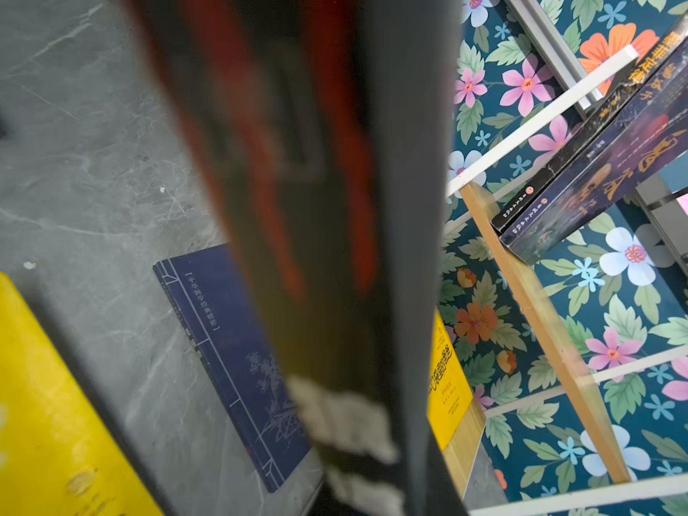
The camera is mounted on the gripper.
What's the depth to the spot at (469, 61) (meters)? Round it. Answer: 0.52
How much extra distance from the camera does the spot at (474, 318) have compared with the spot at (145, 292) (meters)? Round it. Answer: 0.29
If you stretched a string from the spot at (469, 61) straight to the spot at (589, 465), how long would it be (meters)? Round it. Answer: 0.70
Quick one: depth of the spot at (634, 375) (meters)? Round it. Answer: 0.39
